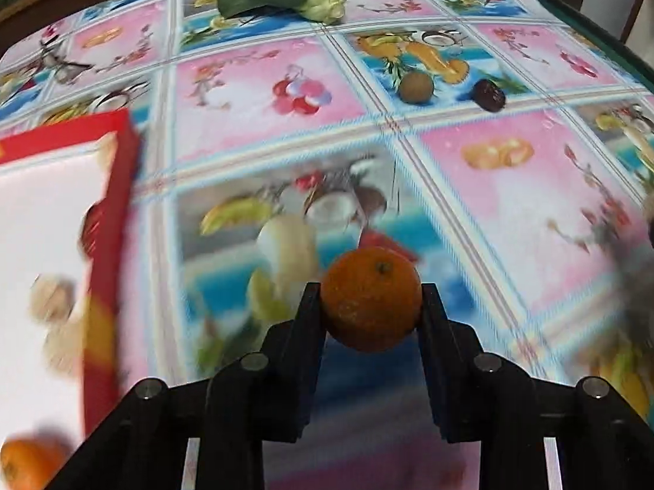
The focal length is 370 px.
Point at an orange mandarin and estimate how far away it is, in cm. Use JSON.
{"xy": [371, 305], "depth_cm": 9.6}
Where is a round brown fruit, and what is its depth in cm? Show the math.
Pixel: (414, 88)
Edge pixels: (400, 81), (433, 95)
Size in pixels = √((433 - 400)² + (95 - 81)²) = 36 px
Real size ≈ 2.2 cm
Depth = focal length · real size / size in pixels = 370 · 2.2 / 36 = 22.6 cm
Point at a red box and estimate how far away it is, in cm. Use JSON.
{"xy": [113, 243], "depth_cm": 13.5}
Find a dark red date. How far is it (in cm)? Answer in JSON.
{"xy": [489, 94], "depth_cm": 22.1}
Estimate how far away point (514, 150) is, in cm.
20.7
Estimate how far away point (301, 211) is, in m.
0.168
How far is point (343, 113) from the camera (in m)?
0.216
